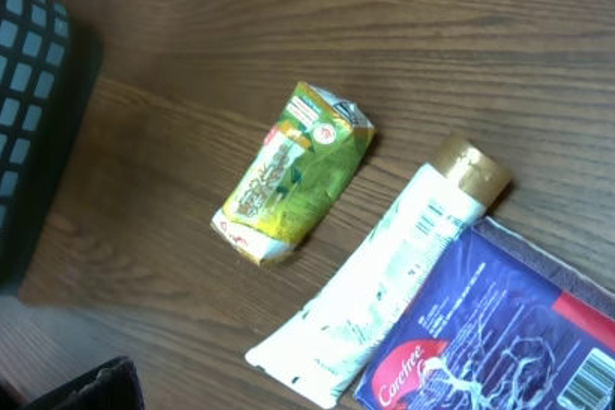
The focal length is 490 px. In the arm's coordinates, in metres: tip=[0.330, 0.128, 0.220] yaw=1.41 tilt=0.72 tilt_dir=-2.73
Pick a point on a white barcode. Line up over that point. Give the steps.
White barcode: at (582, 398)
Where the gripper would land: (519, 323)
Error right in the image ≈ 0.029 m
Error up in the image ≈ -0.034 m
Image right, in the arm's axes = (cos(yaw), sin(yaw)) = (cos(1.41), sin(1.41)) = (0.160, 0.987)
Image up, in the arm's axes = (-sin(yaw), cos(yaw)) = (-0.987, 0.160)
Move = error right · image right + error up · image up = 0.029 · (0.160, 0.987) + (-0.034) · (-0.987, 0.160) = (0.038, 0.023) m
Target = tip + move = (0.330, 0.128) + (0.038, 0.023) = (0.368, 0.151) m
Length of the move = √(0.038² + 0.023²) = 0.044 m
Lined up before moving (within 0.02 m)? 0.044 ≥ 0.02, so no
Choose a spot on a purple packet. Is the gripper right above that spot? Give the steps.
Purple packet: at (506, 349)
Where the gripper would land: (519, 323)
Error right in the image ≈ -0.006 m
Error up in the image ≈ -0.013 m
Image right, in the arm's axes = (cos(yaw), sin(yaw)) = (cos(1.41), sin(1.41)) = (0.160, 0.987)
Image up, in the arm's axes = (-sin(yaw), cos(yaw)) = (-0.987, 0.160)
Move = error right · image right + error up · image up = -0.006 · (0.160, 0.987) + (-0.013) · (-0.987, 0.160) = (0.012, -0.008) m
Target = tip + move = (0.330, 0.128) + (0.012, -0.008) = (0.342, 0.120) m
Length of the move = √(0.012² + (-0.008)²) = 0.014 m
Lined up (within 0.02 m)? 0.014 < 0.02, so yes
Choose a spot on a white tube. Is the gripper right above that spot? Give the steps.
White tube: at (312, 356)
Where the gripper would land: (519, 323)
Error right in the image ≈ -0.135 m
Error up in the image ≈ -0.027 m
Image right, in the arm's axes = (cos(yaw), sin(yaw)) = (cos(1.41), sin(1.41)) = (0.160, 0.987)
Image up, in the arm's axes = (-sin(yaw), cos(yaw)) = (-0.987, 0.160)
Move = error right · image right + error up · image up = -0.135 · (0.160, 0.987) + (-0.027) · (-0.987, 0.160) = (0.005, -0.138) m
Target = tip + move = (0.330, 0.128) + (0.005, -0.138) = (0.335, -0.010) m
Length of the move = √(0.005² + (-0.138)²) = 0.138 m
Lined up (within 0.02 m)? 0.138 ≥ 0.02, so no
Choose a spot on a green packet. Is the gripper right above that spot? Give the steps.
Green packet: at (303, 168)
Where the gripper would land: (519, 323)
Error right in the image ≈ -0.150 m
Error up in the image ≈ 0.101 m
Image right, in the arm's axes = (cos(yaw), sin(yaw)) = (cos(1.41), sin(1.41)) = (0.160, 0.987)
Image up, in the arm's axes = (-sin(yaw), cos(yaw)) = (-0.987, 0.160)
Move = error right · image right + error up · image up = -0.150 · (0.160, 0.987) + 0.101 · (-0.987, 0.160) = (-0.124, -0.132) m
Target = tip + move = (0.330, 0.128) + (-0.124, -0.132) = (0.206, -0.004) m
Length of the move = √((-0.124)² + (-0.132)²) = 0.181 m
Lined up (within 0.02 m)? 0.181 ≥ 0.02, so no
